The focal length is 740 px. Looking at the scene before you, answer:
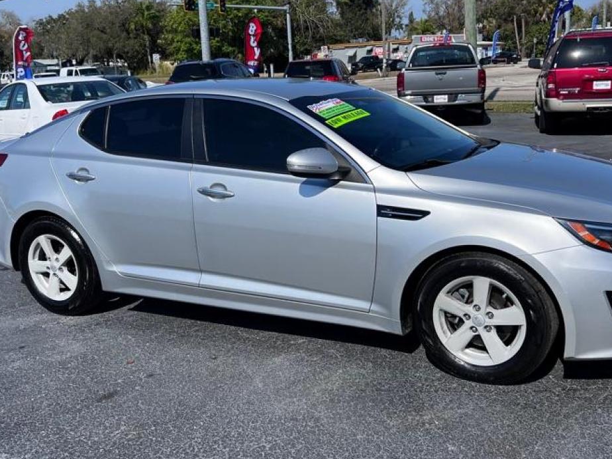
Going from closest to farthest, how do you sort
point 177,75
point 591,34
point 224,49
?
point 591,34 → point 177,75 → point 224,49

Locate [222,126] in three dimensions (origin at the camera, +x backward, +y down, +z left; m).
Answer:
(-4.67, -0.64, 0.52)

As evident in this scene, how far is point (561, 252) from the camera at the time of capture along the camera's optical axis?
140 inches

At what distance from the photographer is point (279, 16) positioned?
77.4m

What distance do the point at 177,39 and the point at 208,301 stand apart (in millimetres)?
71497

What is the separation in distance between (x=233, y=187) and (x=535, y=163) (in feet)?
5.98

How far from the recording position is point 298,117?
441 centimetres

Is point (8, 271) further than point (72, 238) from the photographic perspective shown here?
Yes

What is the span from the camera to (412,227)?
3.89 m

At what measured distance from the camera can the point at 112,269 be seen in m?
5.01

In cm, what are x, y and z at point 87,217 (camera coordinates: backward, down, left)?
(-503, -8, 147)

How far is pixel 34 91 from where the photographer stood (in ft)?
45.0

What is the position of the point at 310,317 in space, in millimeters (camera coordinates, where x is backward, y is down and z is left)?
(-4334, 516, -30)

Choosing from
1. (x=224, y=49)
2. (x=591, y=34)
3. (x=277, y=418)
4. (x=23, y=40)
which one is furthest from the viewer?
(x=224, y=49)

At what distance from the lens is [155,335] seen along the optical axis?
492 cm

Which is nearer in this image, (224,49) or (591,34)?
(591,34)

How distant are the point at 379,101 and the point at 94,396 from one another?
8.61ft

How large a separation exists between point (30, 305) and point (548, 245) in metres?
3.97

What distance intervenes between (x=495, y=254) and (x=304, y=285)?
3.72 ft

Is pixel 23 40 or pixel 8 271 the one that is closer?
pixel 8 271

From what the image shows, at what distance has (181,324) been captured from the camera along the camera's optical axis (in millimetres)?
5114

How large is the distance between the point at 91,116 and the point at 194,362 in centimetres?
198

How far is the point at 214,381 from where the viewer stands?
4144 mm
